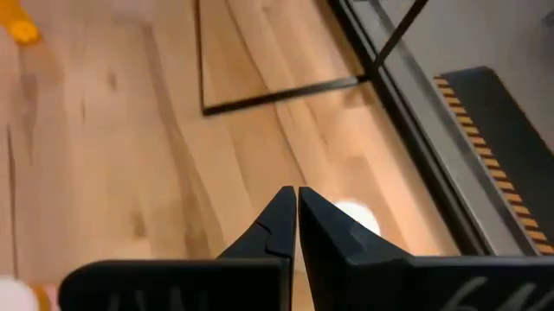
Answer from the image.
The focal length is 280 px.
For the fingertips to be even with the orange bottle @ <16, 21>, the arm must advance seventeen centimetres.
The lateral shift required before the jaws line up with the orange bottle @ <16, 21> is twenty-four centimetres left.
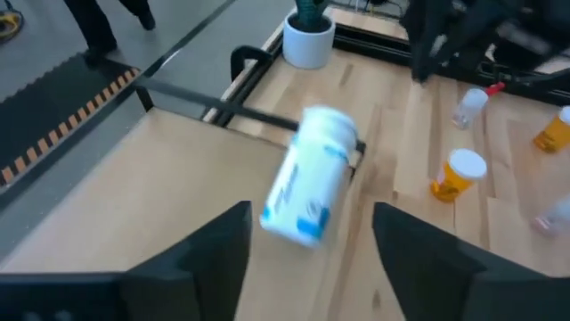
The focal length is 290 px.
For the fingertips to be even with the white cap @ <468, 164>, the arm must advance twenty-four centimetres.
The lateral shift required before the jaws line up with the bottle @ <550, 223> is thirty-four centimetres right.
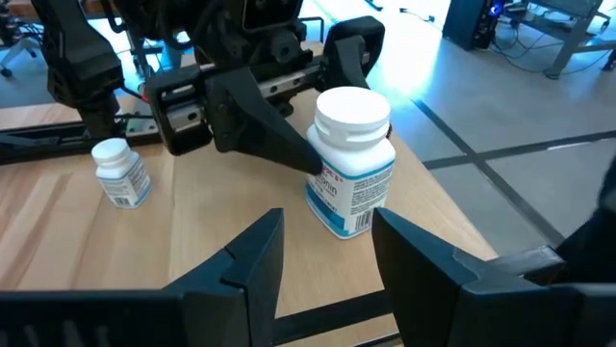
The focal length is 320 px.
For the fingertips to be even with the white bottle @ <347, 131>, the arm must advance six centimetres.
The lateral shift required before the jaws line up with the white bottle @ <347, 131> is one centimetre right.
